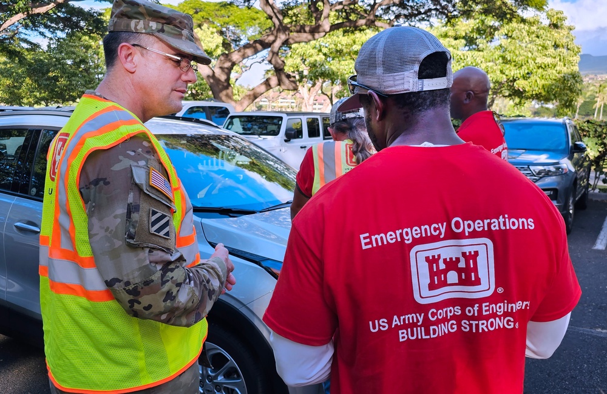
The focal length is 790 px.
Operator: What's the distance to the camouflage sleeve near (142,239) from the camera position? Use m.
Robot: 1.50 m.
Operator: how far is the camouflage sleeve near (142,239) from the sunglasses on cap brim near (360,87) in real life
Use m.
Robot: 0.50 m.
Operator: How much distance lies between the surface at (125,261) and the eyeglasses near (176,59), point to point? Use m.
Robot: 0.46 m.
Operator: Find the distance between the surface at (445,147) and the surface at (465,177). Use m.
Robot: 0.07 m.
Operator: How far off is the eyeglasses near (176,59) from whoever took this picture? Use m.
Robot: 1.69 m.
Operator: The sunglasses on cap brim — depth? Use m.
Robot: 1.49 m.
